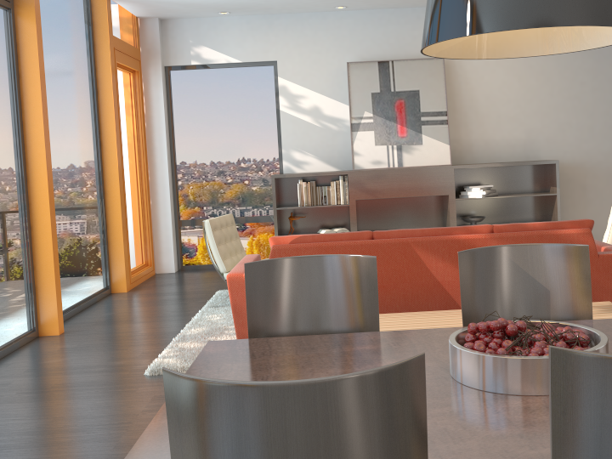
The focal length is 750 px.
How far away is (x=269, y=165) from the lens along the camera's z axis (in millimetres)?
9587

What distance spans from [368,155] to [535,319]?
21.2 feet

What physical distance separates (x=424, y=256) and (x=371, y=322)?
6.69 ft

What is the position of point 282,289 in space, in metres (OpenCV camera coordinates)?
(-0.08, 0.22, 2.80)

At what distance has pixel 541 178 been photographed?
922 centimetres

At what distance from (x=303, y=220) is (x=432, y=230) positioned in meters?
4.74

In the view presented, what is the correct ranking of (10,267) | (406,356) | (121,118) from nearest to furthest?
(406,356) < (10,267) < (121,118)

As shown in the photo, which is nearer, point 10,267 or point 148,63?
point 10,267

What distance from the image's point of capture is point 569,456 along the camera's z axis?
1350 millimetres

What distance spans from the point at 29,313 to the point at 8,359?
0.67 metres

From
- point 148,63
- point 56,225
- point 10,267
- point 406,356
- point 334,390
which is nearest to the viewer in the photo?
point 334,390

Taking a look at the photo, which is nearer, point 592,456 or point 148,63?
point 592,456

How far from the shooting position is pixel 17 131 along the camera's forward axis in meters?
6.12

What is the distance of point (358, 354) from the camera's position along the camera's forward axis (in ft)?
7.72

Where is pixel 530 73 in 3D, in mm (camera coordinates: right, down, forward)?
(2826, -1961, 9257)

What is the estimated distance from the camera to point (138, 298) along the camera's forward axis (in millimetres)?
7820

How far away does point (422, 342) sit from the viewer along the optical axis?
245cm

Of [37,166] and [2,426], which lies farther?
[37,166]

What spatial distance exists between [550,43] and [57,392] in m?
3.69

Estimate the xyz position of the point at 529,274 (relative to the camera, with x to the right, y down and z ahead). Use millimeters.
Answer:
(833, 167, 2775)

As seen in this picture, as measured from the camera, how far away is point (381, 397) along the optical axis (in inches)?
50.6

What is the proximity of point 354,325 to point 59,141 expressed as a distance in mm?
5059

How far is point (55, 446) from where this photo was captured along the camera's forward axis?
3785mm
